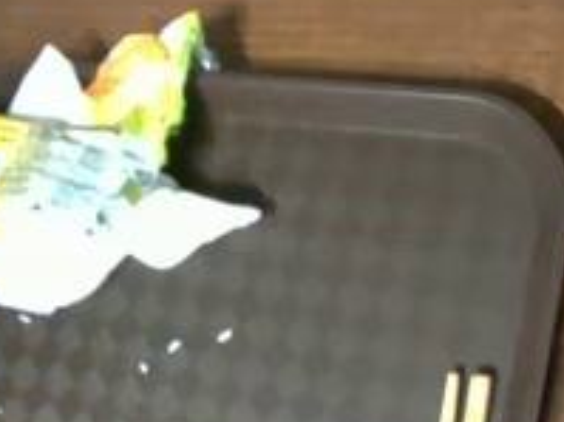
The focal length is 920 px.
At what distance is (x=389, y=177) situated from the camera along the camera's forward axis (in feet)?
1.163

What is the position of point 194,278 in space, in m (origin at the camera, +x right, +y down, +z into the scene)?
(-0.034, 0.028, 0.379)

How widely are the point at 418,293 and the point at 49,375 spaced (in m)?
0.163

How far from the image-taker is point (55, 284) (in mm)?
394

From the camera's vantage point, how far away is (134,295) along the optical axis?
15.33 inches

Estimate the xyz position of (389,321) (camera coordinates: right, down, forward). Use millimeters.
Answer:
(40, 41, 338)

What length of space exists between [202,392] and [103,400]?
4.6cm

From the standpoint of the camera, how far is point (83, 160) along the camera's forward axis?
39.0 centimetres

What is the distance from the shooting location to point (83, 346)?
1.290 ft

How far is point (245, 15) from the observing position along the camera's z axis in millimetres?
410

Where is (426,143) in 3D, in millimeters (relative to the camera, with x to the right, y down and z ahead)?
(56, -26, 352)

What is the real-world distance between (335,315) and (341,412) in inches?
1.44

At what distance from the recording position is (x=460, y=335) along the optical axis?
325mm

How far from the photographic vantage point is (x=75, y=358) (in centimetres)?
39.4

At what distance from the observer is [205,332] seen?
370 millimetres

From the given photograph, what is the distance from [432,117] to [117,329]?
0.509ft

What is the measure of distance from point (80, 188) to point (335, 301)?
114 mm
